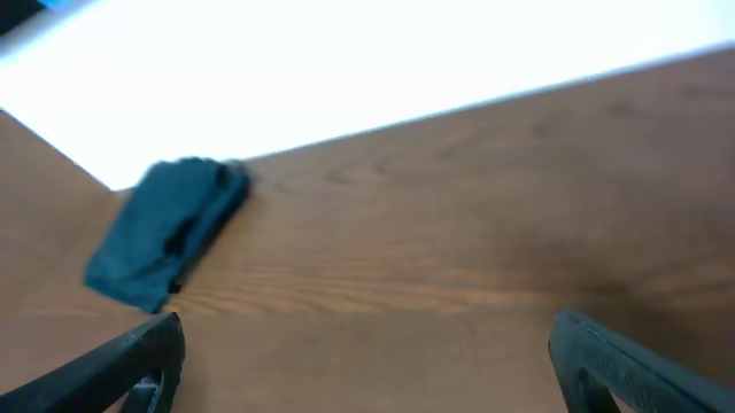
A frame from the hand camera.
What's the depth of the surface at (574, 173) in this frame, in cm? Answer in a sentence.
From where the picture was taken, the surface at (574, 173) is about 44.0 cm away.
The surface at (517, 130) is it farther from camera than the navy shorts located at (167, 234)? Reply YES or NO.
NO
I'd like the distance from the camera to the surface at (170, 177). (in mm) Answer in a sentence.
Looking through the camera, the surface at (170, 177) is about 719 mm away.
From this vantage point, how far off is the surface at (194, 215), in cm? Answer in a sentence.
The range from the camera to the surface at (194, 215) is 64.3 cm.
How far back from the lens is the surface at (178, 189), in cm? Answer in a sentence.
Measured from the camera, the surface at (178, 189) is 69.5 cm away.
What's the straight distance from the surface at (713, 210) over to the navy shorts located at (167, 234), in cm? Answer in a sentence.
The direct distance between the surface at (713, 210) and the navy shorts located at (167, 234) works out to 71.5 cm.
